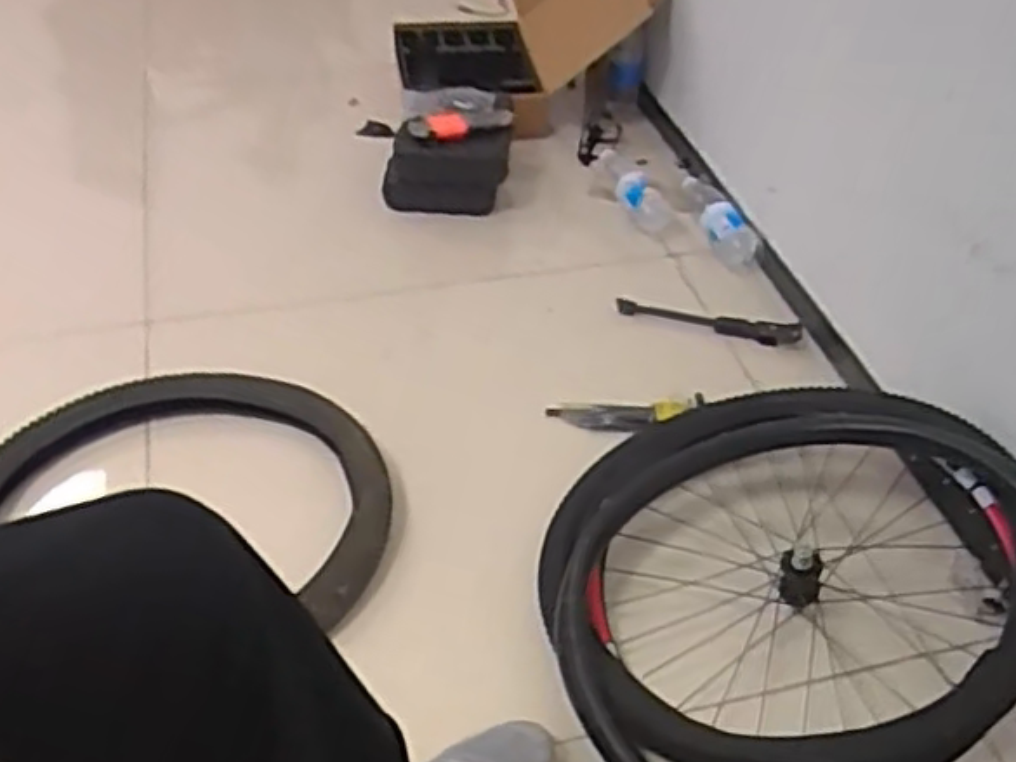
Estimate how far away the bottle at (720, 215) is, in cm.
164.5
